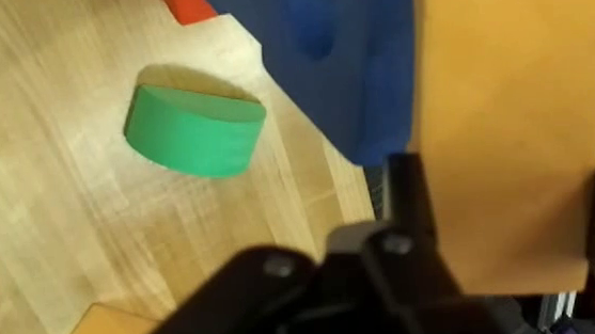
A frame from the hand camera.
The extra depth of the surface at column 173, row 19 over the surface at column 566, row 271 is 29 centimeters.
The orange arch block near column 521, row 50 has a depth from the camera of 15 centimeters.
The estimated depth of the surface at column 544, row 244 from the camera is 17 centimeters.
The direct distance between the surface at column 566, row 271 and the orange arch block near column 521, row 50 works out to 5 centimeters.
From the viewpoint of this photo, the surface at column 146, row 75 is 47 centimeters away.
